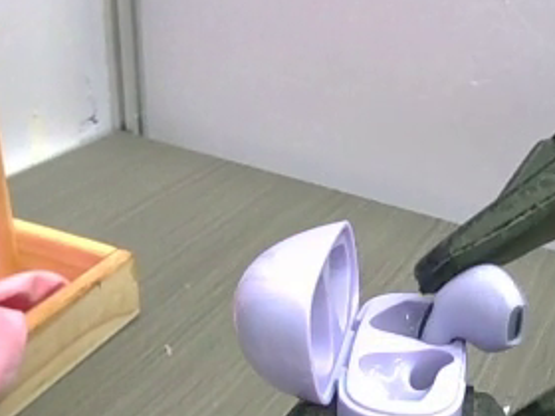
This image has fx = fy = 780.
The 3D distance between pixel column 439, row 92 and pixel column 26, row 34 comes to 42.0 cm.
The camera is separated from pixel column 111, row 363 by 56.2 cm.
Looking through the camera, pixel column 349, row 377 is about 12.1 cm away.
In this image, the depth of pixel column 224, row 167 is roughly 89.0 cm.
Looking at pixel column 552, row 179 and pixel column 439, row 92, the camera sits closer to pixel column 552, row 179.
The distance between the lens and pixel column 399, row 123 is 82.9 cm.
